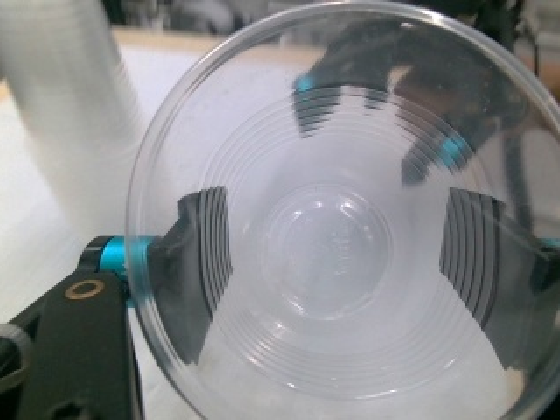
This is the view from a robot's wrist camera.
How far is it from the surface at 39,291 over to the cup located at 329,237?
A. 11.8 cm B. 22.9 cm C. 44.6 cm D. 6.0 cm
B
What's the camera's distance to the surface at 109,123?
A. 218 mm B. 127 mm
A
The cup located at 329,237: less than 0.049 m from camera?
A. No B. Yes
A
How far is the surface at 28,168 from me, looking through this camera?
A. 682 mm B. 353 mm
B
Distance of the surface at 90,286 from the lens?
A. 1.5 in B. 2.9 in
B
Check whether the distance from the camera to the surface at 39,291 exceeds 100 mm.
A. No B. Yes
B
